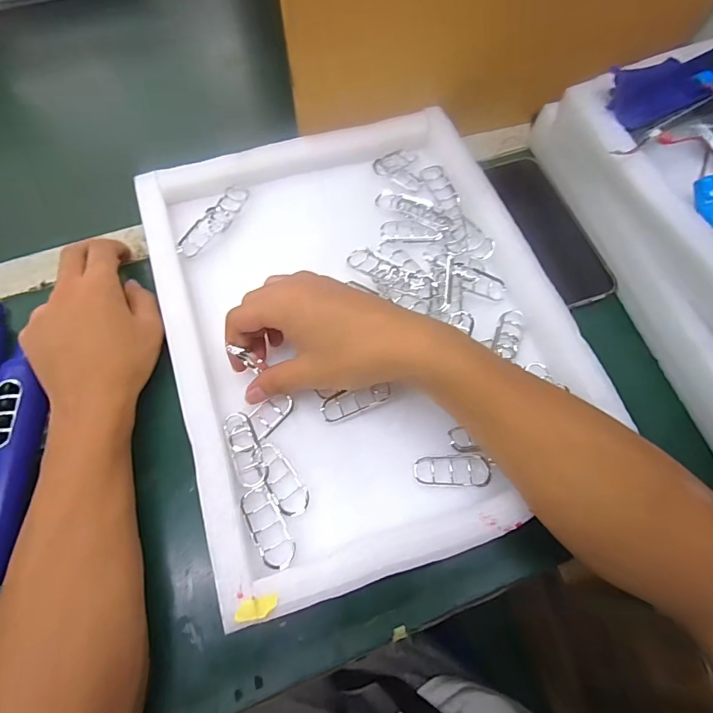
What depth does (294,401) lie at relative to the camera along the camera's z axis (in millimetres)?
314

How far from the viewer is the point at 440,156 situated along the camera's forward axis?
15.49 inches

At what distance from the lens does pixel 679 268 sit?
1.032ft

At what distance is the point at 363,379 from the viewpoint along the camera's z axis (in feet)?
0.856

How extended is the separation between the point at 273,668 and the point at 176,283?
0.271 m

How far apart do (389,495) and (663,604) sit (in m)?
0.161

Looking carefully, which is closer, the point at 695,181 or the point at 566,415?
the point at 566,415

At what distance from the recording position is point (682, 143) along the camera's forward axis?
0.317 m

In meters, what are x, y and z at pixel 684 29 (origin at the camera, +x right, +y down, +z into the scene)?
(0.320, -0.319, 0.419)

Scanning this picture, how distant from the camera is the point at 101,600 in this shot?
0.243 metres

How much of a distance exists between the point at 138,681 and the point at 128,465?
12.4 centimetres

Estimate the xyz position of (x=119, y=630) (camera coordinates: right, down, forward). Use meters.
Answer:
(-0.134, 0.155, 0.242)

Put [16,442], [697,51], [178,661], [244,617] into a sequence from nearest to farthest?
[244,617] → [178,661] → [16,442] → [697,51]

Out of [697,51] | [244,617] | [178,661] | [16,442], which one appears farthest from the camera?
[697,51]

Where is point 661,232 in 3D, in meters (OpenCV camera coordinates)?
(0.227, -0.092, 0.320)

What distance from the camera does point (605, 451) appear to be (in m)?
0.229

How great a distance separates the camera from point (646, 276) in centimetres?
34.1

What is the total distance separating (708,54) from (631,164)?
0.121 m

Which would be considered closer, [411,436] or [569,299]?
[411,436]

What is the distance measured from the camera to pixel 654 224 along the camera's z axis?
32.2 cm

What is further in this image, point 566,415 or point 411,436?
point 411,436

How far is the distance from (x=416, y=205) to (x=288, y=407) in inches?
8.25

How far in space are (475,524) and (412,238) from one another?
0.752 feet
